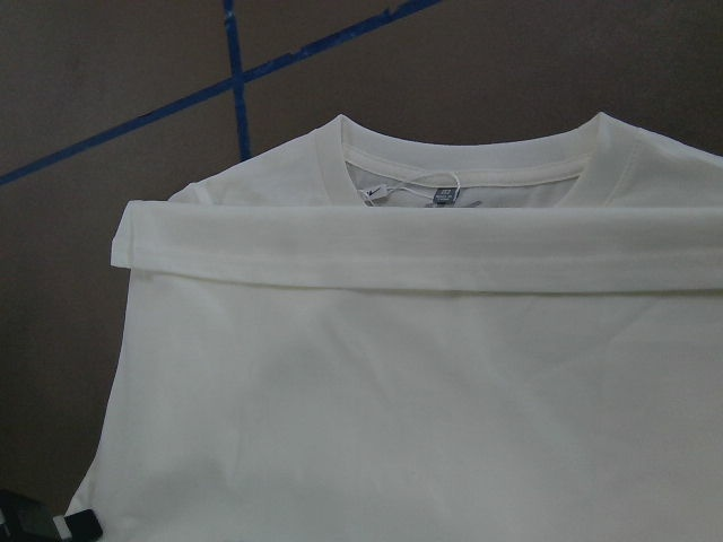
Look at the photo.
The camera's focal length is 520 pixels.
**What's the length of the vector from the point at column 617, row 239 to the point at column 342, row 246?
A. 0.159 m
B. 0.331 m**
A

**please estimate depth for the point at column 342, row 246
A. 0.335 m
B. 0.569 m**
A

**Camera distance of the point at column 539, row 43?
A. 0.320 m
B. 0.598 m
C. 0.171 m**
A

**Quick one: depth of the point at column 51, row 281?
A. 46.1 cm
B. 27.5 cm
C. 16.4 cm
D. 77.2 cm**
A

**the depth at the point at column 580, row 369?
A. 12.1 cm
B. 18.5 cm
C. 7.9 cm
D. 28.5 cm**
D

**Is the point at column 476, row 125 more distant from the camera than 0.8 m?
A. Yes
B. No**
B

